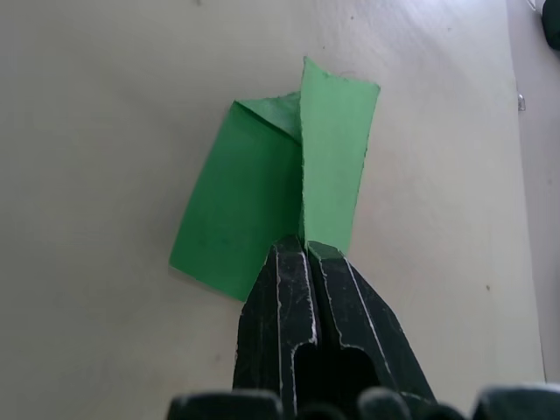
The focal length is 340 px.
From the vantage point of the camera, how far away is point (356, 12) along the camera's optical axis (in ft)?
0.75

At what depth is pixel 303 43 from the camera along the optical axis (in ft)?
0.60

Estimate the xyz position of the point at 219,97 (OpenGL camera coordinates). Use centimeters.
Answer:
(-2.5, 4.5, -14.0)

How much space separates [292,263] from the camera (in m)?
0.07

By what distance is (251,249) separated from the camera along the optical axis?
126mm

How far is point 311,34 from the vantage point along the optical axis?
0.625ft

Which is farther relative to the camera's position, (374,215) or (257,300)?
(374,215)

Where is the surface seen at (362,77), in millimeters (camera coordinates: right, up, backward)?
(50, 78, -205)

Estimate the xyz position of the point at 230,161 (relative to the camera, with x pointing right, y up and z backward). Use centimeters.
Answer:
(-1.9, 1.8, -13.3)

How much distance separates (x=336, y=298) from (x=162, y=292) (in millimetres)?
64

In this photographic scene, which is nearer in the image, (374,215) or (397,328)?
(397,328)

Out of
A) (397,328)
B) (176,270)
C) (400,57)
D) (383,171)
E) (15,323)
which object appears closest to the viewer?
(397,328)

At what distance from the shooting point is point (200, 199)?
0.12 meters

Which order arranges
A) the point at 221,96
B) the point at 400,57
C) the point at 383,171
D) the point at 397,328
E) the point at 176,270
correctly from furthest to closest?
the point at 400,57, the point at 383,171, the point at 221,96, the point at 176,270, the point at 397,328

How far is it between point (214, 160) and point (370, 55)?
0.15 metres

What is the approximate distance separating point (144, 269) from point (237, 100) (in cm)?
8.0

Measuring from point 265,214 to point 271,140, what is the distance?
0.109 ft

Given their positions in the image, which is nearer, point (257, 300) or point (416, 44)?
point (257, 300)

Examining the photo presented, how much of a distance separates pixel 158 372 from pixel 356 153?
4.82 inches

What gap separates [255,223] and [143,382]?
0.205ft

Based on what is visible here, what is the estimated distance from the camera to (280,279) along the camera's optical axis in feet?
0.23

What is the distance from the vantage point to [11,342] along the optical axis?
86mm

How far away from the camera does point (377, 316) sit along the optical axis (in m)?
0.06
